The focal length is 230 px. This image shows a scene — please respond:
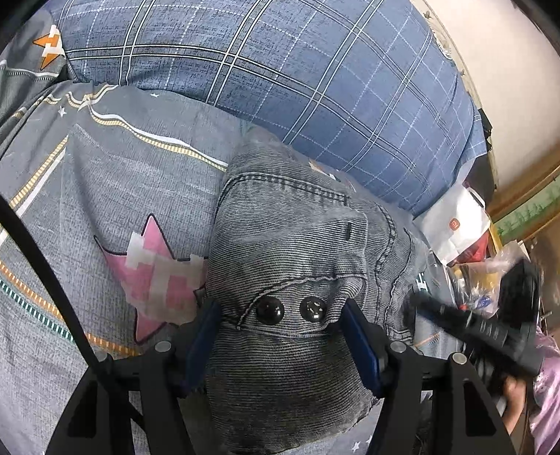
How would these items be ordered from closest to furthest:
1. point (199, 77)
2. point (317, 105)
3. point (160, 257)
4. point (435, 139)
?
point (160, 257) → point (199, 77) → point (317, 105) → point (435, 139)

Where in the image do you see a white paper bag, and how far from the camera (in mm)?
[457,223], 500 mm

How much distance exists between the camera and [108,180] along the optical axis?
135mm

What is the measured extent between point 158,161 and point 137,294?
119 millimetres

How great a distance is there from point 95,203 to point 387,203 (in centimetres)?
58.4

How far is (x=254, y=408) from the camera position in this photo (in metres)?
0.081

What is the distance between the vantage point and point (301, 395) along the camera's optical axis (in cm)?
8.7

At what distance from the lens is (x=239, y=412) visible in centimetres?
8.0

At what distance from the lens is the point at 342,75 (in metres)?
0.313

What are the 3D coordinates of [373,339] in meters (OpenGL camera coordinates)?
(0.038, -0.045, -0.079)

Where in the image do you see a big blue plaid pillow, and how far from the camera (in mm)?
(280,72), 288 mm

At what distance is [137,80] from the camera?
0.230 m

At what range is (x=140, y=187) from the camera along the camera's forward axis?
5.96 inches

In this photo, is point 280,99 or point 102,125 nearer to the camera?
point 102,125

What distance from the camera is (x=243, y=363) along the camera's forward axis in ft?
0.307

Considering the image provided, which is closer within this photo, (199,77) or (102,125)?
(102,125)

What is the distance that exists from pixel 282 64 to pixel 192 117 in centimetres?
15.9

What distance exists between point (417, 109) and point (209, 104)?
429 mm

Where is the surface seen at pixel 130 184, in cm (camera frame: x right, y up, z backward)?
(-11.6, 3.6, -14.6)
